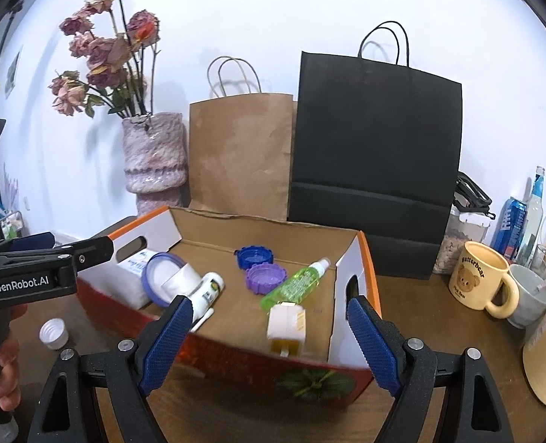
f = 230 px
> Looking at this photo, what's the depth of pixel (464,196), in inches? Leave out the unit.
10.7
> farther from camera: pixel (131,336) or pixel (253,400)?
pixel (131,336)
> From the viewpoint of this shot, is pixel (212,53) under 8 inches away? (yes/no)
No
> Estimate the distance from the camera to pixel (269,52). Report lengths in inches. Leave out the unit.
13.8
> What's the distance to pixel (335,372) from the camera position, in inches? Leave out the unit.
4.6
> Tell me if pixel (370,391) is beyond 3.3 inches from the camera. (yes/no)
Yes
